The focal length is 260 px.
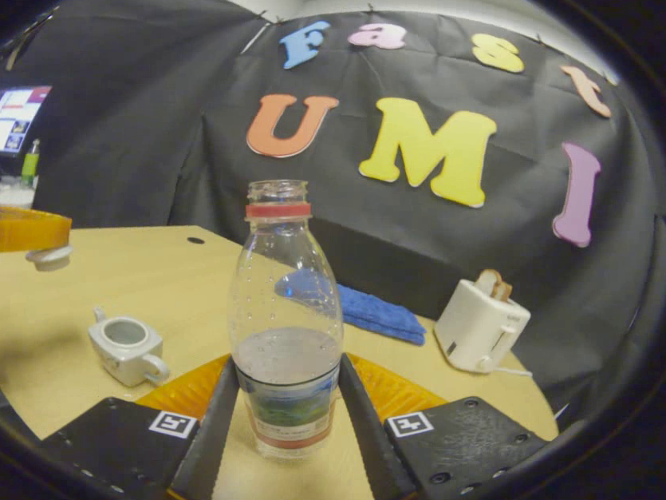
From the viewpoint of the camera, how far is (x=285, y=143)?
2.621ft

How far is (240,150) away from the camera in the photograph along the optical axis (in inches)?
33.89

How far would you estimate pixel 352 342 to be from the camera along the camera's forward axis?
0.436 metres

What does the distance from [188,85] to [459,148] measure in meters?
1.179

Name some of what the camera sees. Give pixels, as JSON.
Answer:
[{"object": "white lid", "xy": [49, 256]}, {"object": "clear water bottle", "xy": [286, 310]}, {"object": "white teapot", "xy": [126, 345]}]

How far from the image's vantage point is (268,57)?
87.7 centimetres

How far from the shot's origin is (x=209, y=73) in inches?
33.90

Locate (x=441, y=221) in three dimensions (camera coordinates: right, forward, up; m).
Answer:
(0.281, 0.609, 0.079)

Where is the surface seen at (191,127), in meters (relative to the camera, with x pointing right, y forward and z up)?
(-0.643, 0.936, 0.663)

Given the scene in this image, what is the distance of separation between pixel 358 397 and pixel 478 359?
425mm

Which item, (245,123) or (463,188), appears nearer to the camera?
(463,188)

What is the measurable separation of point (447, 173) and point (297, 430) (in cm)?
68.4

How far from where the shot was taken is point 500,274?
55.2 centimetres

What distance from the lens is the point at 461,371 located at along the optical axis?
0.399 metres

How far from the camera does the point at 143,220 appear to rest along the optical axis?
89.5 centimetres

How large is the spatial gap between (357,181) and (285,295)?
0.651 metres

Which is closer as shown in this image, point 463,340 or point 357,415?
point 357,415

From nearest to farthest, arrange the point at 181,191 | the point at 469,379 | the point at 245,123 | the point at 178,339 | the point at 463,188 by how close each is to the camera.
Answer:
the point at 178,339 < the point at 469,379 < the point at 463,188 < the point at 245,123 < the point at 181,191
